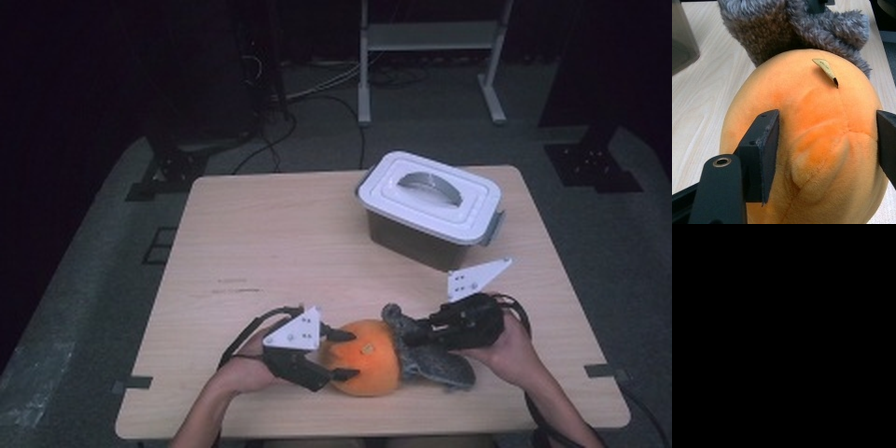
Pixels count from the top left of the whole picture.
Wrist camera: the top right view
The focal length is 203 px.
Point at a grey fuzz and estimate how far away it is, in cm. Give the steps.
Pixel: (798, 28)
Edges: (726, 27), (867, 41)
Span in pixels = sqrt((867 - 726)^2 + (41 - 27)^2) = 142 px
True span ≈ 9.0 cm
Depth = focal length * true span / span in pixels = 203 * 9.0 / 142 = 12.9 cm
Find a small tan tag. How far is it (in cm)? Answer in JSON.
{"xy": [824, 68], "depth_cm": 9.5}
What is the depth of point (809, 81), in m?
0.095
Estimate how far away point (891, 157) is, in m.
0.083
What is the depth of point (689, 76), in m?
0.289
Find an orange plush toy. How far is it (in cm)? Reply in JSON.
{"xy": [817, 140], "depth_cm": 8.3}
